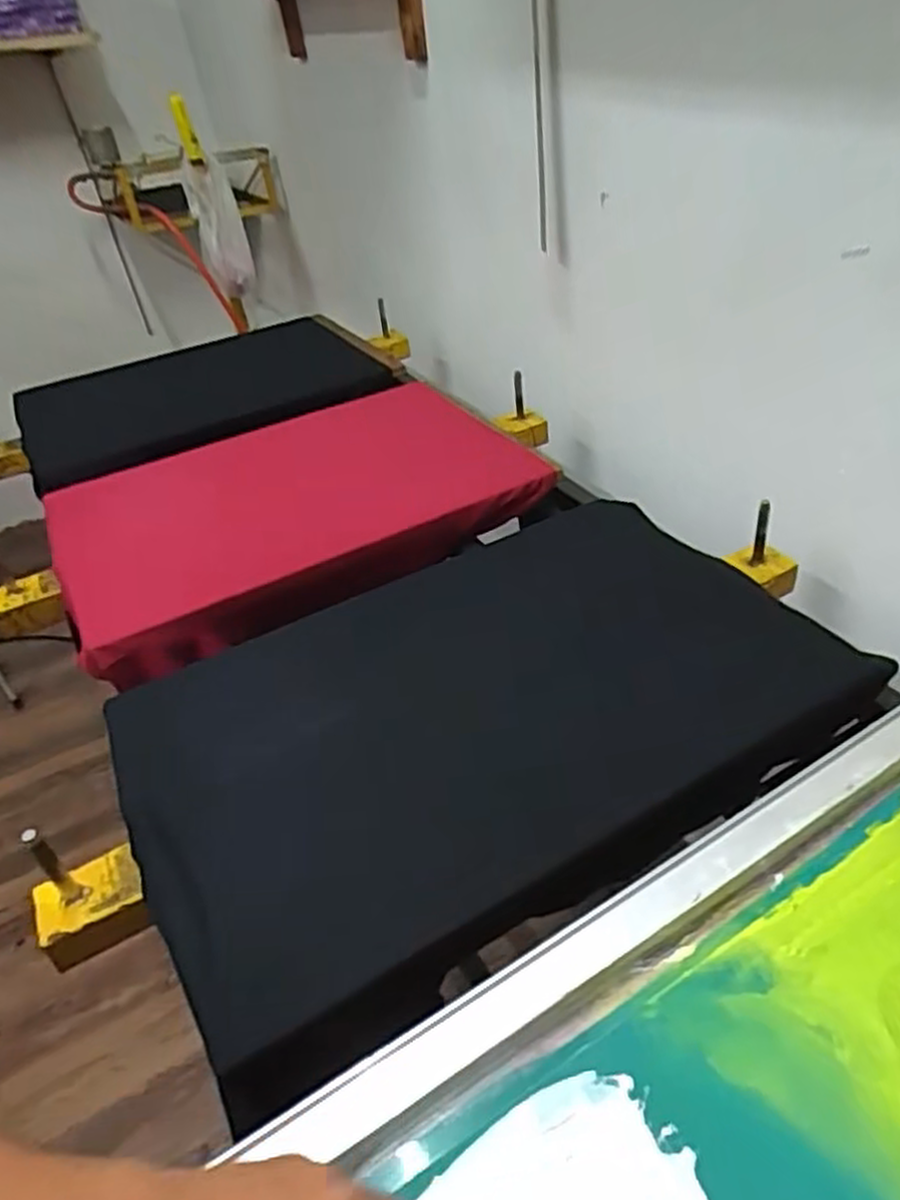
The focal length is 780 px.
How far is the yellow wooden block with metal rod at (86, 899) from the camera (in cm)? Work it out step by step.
Edges: (22, 832), (149, 925)
Actual span ≈ 12.0 cm
Apparent span = √((149 − 22)² + (925 − 832)²) = 157 px
Distance = focal length × actual span / apparent span = 780 × 12.0 / 157 = 59.6 cm
